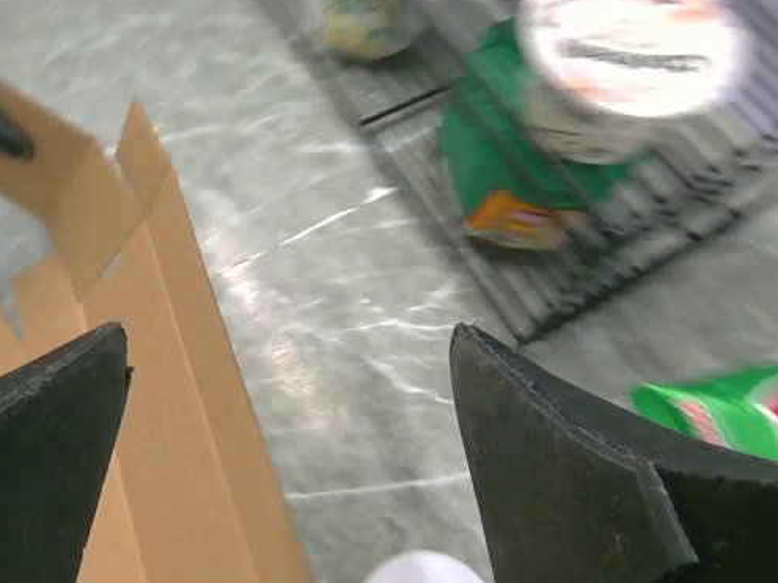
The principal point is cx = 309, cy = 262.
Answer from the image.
Assuming the axes x right, y up, z backward, what is the location of the yogurt cup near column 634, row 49 in cm relative to the camera?
Answer: (14.9, 9.7, -28.0)
